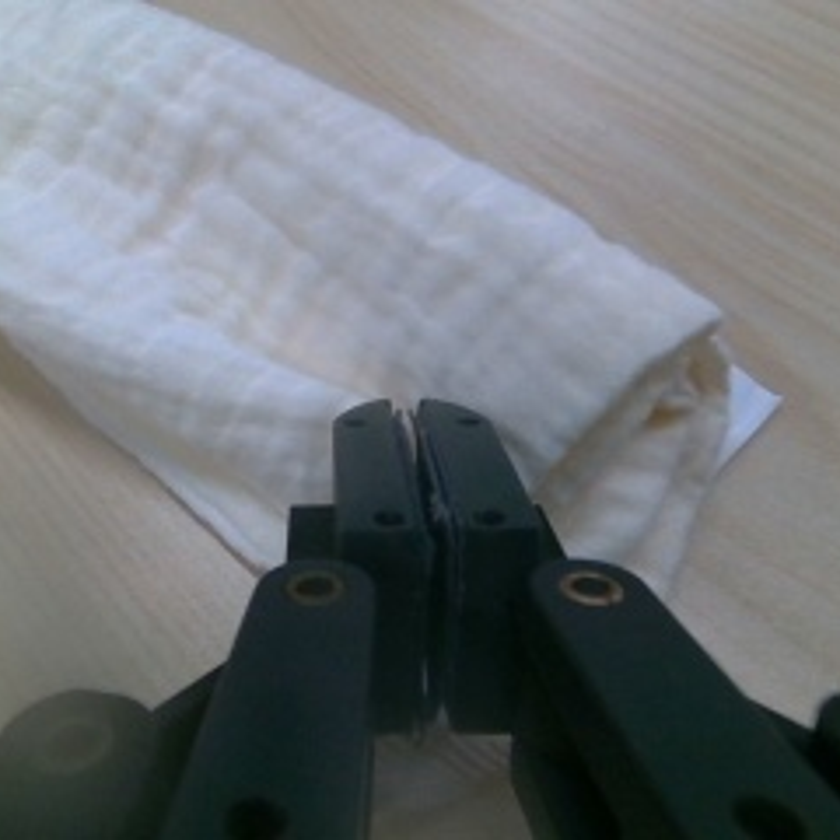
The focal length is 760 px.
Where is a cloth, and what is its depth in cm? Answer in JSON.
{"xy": [176, 225], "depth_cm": 13.8}
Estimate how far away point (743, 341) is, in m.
0.13
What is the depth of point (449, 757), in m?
0.09
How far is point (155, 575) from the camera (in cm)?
11.7
